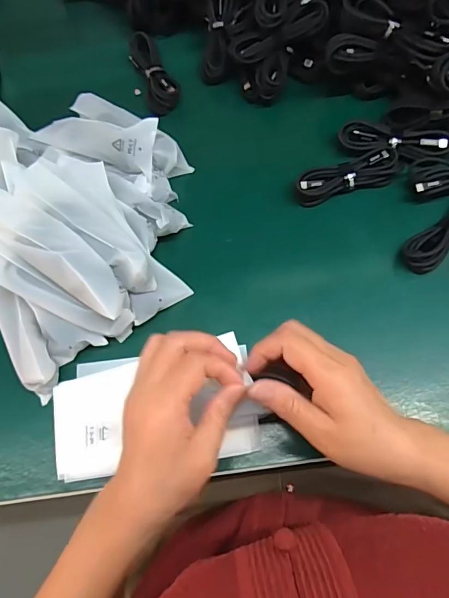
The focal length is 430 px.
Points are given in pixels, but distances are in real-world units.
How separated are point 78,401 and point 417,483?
28.3 cm

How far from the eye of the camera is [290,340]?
291mm

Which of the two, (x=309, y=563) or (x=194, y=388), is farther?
(x=194, y=388)

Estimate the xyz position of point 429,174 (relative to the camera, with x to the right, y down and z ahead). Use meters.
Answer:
(0.201, -0.122, 0.419)

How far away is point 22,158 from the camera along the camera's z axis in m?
0.455

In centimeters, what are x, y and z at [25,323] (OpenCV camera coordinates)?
(-18.0, 2.2, 38.6)

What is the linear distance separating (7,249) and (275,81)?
328 mm

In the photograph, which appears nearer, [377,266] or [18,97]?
[377,266]

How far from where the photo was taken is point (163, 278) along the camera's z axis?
1.322ft

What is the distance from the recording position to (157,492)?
0.858 feet

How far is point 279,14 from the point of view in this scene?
45.3 cm

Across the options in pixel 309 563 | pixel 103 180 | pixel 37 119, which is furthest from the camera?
pixel 37 119

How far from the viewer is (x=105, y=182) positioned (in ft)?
1.313

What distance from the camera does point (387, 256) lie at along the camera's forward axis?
1.411 feet

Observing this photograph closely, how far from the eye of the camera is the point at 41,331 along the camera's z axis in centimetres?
39.5

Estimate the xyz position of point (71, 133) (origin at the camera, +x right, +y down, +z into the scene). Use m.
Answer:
(-0.160, -0.173, 0.444)

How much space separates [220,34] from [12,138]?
261 mm

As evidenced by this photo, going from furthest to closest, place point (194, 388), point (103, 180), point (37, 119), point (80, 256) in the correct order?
point (37, 119), point (103, 180), point (80, 256), point (194, 388)

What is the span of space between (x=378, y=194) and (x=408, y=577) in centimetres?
34.8

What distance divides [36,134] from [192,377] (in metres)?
0.362

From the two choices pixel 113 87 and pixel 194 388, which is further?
pixel 113 87

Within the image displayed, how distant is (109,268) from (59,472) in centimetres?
17.8

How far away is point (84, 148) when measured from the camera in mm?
447
